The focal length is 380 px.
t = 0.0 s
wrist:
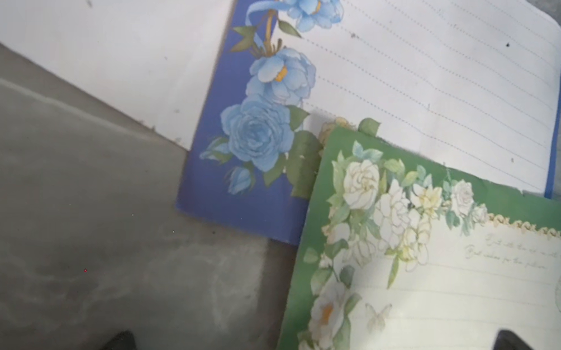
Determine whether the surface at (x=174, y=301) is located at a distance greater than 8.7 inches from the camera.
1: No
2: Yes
1
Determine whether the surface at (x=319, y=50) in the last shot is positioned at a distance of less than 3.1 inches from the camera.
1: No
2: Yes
1
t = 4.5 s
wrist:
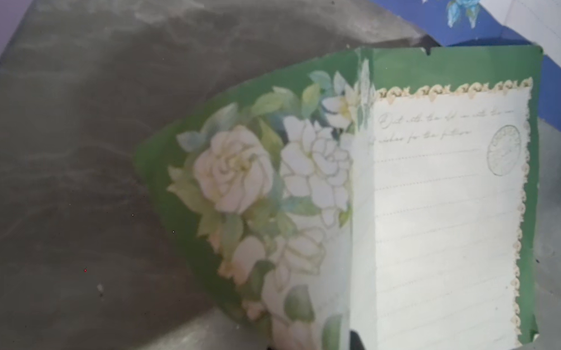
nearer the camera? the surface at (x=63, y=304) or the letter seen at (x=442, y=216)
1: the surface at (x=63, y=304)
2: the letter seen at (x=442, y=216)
1
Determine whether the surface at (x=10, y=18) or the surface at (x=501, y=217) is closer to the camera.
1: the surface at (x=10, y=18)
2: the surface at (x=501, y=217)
1
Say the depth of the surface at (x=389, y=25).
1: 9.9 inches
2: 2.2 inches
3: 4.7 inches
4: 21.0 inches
3
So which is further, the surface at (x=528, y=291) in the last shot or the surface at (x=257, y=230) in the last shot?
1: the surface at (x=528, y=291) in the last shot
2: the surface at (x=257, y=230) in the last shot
1
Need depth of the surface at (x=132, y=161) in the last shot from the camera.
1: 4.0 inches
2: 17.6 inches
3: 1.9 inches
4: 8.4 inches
1
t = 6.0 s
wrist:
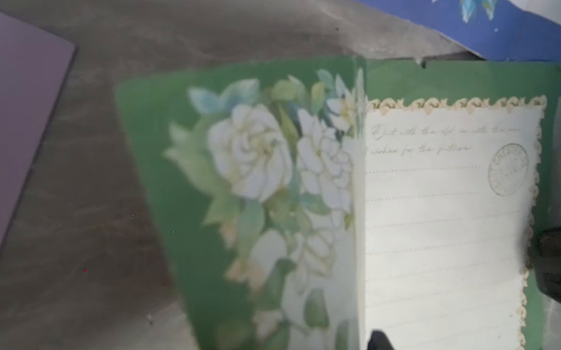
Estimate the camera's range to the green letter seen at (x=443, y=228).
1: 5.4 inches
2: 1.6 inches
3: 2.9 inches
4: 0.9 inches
1
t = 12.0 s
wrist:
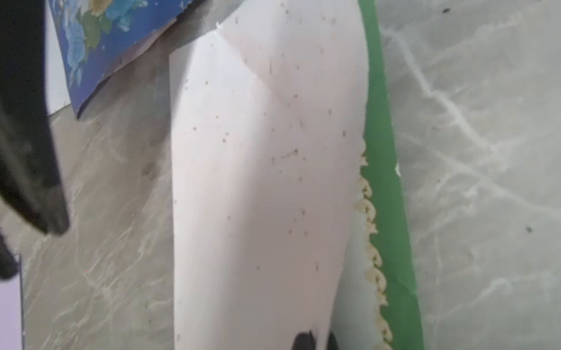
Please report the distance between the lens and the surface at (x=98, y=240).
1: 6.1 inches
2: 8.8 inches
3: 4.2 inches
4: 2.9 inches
1
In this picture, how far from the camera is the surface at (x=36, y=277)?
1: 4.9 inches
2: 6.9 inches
2
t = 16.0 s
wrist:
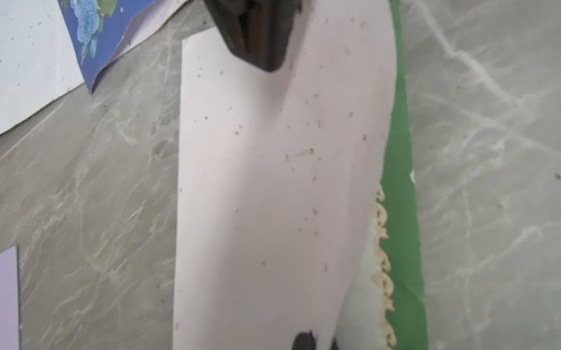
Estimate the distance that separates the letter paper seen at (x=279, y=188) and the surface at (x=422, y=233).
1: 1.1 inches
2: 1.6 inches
2
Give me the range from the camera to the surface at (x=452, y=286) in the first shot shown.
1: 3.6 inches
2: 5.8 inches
2
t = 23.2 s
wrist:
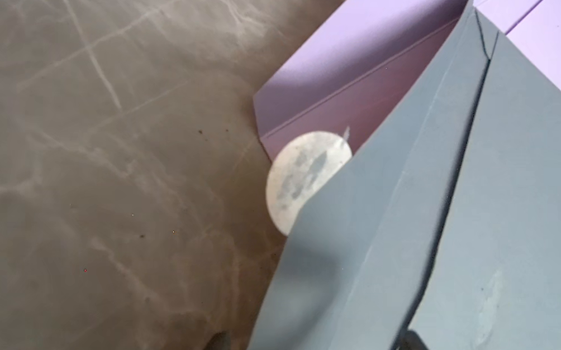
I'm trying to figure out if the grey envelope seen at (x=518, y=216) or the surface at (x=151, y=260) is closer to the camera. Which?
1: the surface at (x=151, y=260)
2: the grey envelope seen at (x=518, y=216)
1
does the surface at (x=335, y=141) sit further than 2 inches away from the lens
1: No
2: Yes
2
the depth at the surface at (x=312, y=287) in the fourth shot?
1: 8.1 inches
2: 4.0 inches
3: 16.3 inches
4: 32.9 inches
2
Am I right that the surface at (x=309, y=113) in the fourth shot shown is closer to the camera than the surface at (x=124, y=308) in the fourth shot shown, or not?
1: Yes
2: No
1
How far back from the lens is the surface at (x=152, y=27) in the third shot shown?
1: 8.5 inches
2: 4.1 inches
2
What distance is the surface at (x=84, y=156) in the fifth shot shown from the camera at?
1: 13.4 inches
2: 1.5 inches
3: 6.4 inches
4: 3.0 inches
3
